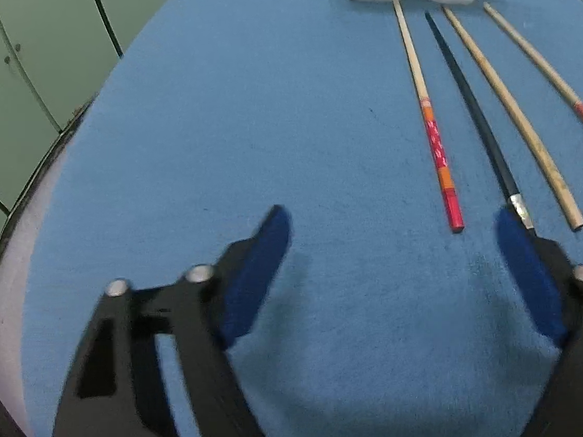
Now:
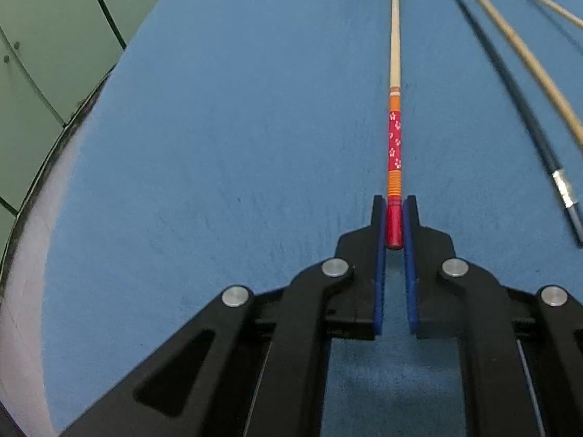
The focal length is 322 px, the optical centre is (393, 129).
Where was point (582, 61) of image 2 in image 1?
[554, 86]
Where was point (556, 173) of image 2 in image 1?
[513, 198]
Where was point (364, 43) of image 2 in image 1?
[337, 67]
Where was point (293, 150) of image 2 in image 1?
[260, 166]
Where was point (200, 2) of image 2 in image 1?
[191, 21]
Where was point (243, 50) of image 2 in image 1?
[225, 69]
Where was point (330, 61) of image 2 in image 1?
[303, 83]
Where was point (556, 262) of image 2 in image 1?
[508, 285]
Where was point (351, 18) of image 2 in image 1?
[328, 42]
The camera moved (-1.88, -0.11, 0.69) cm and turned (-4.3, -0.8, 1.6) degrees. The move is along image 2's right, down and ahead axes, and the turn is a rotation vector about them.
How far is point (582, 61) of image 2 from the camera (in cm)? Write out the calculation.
Match in image 1: (554, 86)
Lens distortion: too large to triangulate
Depth ≈ 21.3 cm
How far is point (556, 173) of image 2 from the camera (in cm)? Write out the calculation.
Match in image 1: (513, 198)
Lens distortion: too large to triangulate
Depth ≈ 14.9 cm
